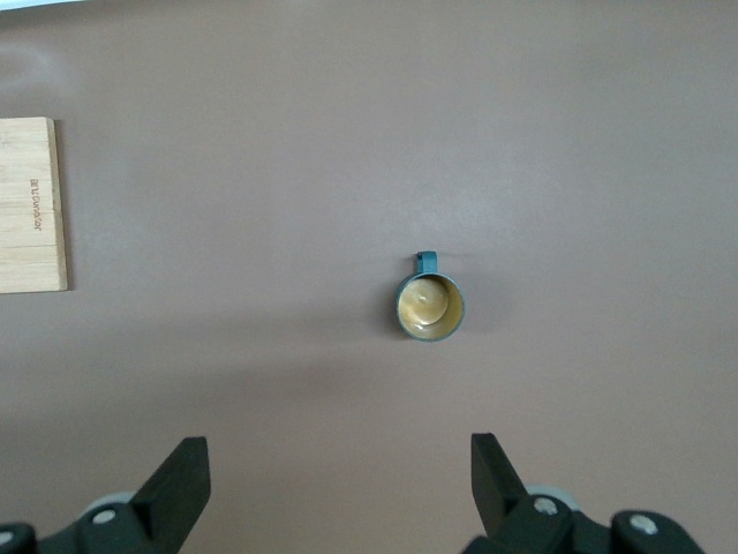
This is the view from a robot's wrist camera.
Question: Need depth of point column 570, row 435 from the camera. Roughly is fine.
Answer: 63 cm

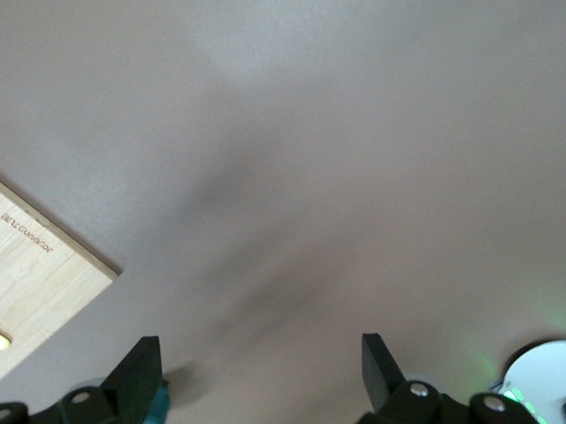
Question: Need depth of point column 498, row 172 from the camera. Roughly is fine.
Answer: 45 cm

